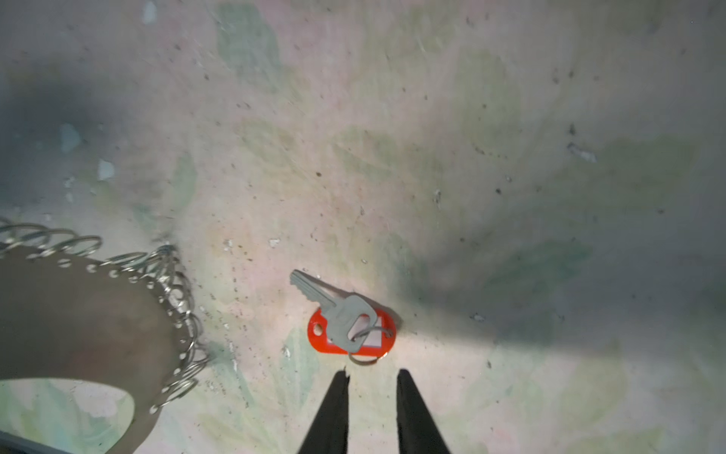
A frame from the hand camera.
Q1. Depth-wise, which is further back, the spot at pixel [233, 17] or the spot at pixel [116, 157]? Answer in a sentence.
A1. Seen from the camera, of the spot at pixel [233, 17] and the spot at pixel [116, 157] the further one is the spot at pixel [116, 157].

Q2. Depth-wise, which is further back, the spot at pixel [379, 301] or the spot at pixel [472, 91]? Answer in a sentence.
A2. Seen from the camera, of the spot at pixel [379, 301] and the spot at pixel [472, 91] the further one is the spot at pixel [379, 301].

Q3. Depth-wise, which is further back, the spot at pixel [283, 179] or the spot at pixel [225, 330]? Answer in a sentence.
A3. Seen from the camera, of the spot at pixel [283, 179] and the spot at pixel [225, 330] the further one is the spot at pixel [225, 330].

